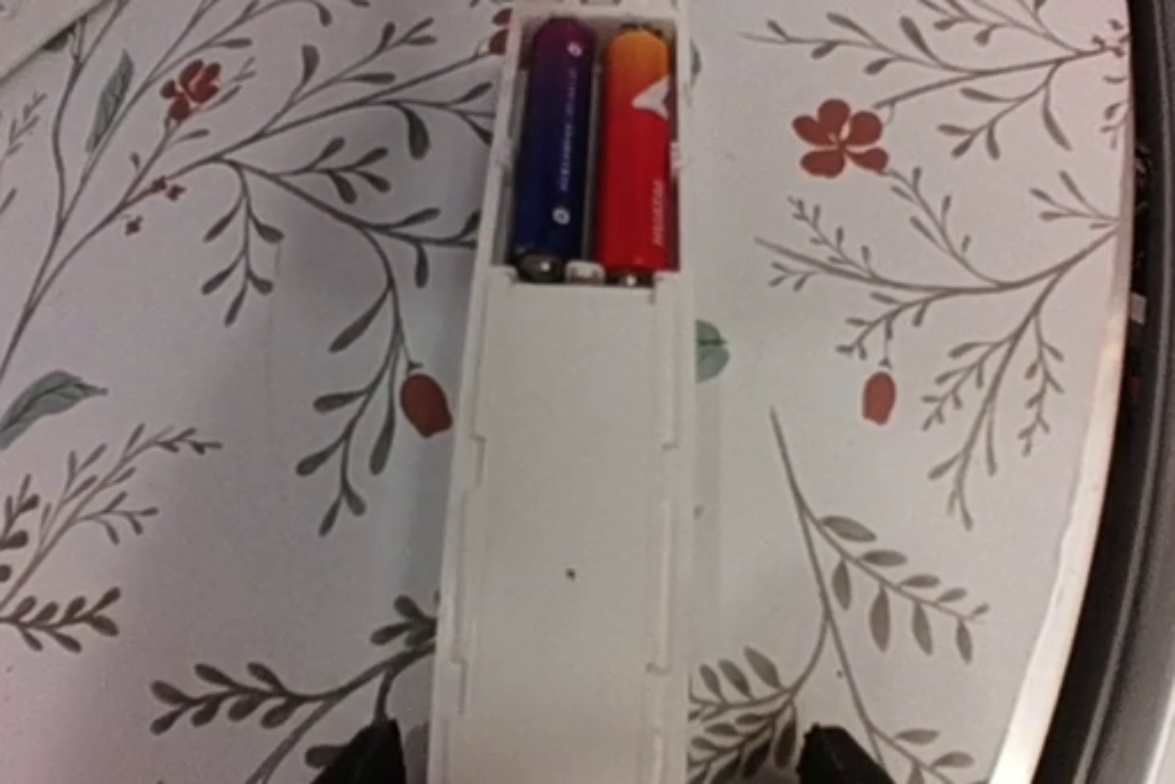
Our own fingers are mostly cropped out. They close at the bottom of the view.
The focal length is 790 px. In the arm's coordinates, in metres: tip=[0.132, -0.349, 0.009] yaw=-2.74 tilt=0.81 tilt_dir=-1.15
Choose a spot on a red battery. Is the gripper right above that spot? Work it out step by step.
Red battery: at (635, 201)
Where the gripper would land: (603, 765)
Gap right in the image ≈ 0.005 m
Gap up in the image ≈ 0.073 m
Image right, in the arm's axes = (cos(yaw), sin(yaw)) = (cos(-2.74), sin(-2.74)) = (-0.920, -0.391)
Image up, in the arm's axes = (-sin(yaw), cos(yaw)) = (0.391, -0.920)
Move = gap right × image right + gap up × image up = 0.005 × (-0.920, -0.391) + 0.073 × (0.391, -0.920) = (0.024, -0.069) m
Goal = tip + move = (0.132, -0.349) + (0.024, -0.069) = (0.156, -0.418) m
Length of the move = √(0.024² + (-0.069)²) = 0.073 m
Lined up (within 0.02 m)? 0.073 ≥ 0.02, so no
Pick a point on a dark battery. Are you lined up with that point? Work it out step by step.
Dark battery: at (548, 224)
Where the gripper would land: (603, 765)
Gap right in the image ≈ -0.007 m
Gap up in the image ≈ 0.069 m
Image right, in the arm's axes = (cos(yaw), sin(yaw)) = (cos(-2.74), sin(-2.74)) = (-0.920, -0.391)
Image up, in the arm's axes = (-sin(yaw), cos(yaw)) = (0.391, -0.920)
Move = gap right × image right + gap up × image up = -0.007 × (-0.920, -0.391) + 0.069 × (0.391, -0.920) = (0.033, -0.061) m
Goal = tip + move = (0.132, -0.349) + (0.033, -0.061) = (0.165, -0.410) m
Length of the move = √(0.033² + (-0.061)²) = 0.069 m
Lined up (within 0.02 m)? 0.069 ≥ 0.02, so no
